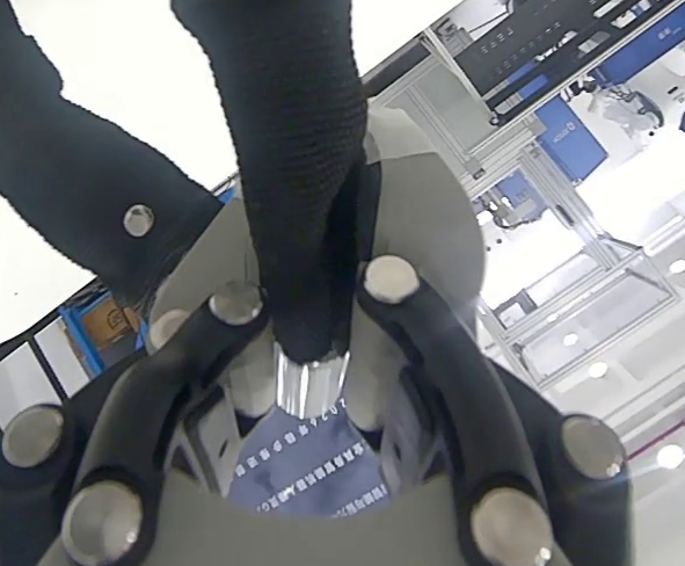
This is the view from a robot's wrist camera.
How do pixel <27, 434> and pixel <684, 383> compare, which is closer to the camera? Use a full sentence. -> The nearer to the camera, of pixel <27, 434> and pixel <684, 383>, is pixel <27, 434>.
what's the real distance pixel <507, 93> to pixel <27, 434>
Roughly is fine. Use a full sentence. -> A straight line from pixel <507, 93> to pixel <27, 434> would be 281 cm long.
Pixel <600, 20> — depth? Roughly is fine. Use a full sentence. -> The distance between the camera and pixel <600, 20> comes out to 245 cm.
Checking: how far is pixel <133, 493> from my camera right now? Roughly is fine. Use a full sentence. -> The estimated depth of pixel <133, 493> from the camera is 7 cm.
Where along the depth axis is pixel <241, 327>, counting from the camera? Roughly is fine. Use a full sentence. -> Measured from the camera, pixel <241, 327> is 9 cm away.
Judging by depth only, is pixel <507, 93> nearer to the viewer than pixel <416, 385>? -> No
